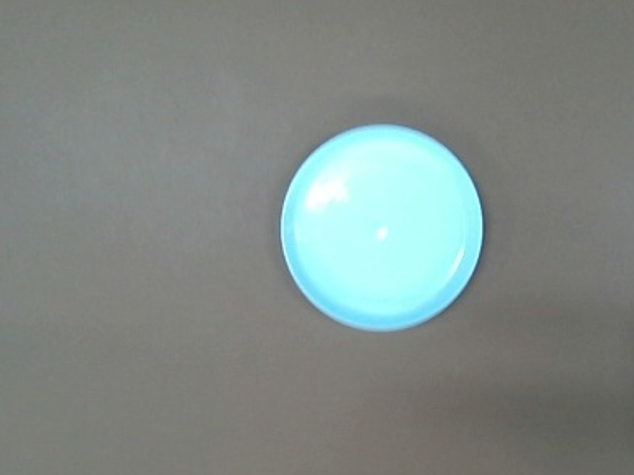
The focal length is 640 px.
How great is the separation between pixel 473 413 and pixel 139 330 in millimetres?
338

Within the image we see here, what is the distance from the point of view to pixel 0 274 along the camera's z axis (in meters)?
0.657

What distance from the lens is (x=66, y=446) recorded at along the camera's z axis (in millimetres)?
651

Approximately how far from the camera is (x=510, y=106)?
595 millimetres

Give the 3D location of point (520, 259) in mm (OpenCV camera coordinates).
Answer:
(193, 21, 594)

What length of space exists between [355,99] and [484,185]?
14.5 cm

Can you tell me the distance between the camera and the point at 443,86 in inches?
23.71

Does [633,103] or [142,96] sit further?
[142,96]

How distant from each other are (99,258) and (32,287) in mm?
76

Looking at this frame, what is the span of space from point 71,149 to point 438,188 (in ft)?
1.162

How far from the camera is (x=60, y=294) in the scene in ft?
2.132

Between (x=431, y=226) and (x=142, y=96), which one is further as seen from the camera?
(x=142, y=96)

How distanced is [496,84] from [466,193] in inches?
4.15

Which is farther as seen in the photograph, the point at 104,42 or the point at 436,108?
the point at 104,42

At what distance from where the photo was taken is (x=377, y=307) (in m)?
0.603

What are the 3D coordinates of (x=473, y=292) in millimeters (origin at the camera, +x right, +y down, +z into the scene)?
(149, 53, 600)

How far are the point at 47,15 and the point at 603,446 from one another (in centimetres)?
67.6

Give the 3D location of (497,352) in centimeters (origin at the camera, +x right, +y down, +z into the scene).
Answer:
(17.4, 11.0, 59.7)

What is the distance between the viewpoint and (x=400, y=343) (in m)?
0.609

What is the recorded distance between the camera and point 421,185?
0.596m

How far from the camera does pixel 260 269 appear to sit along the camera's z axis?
0.625m
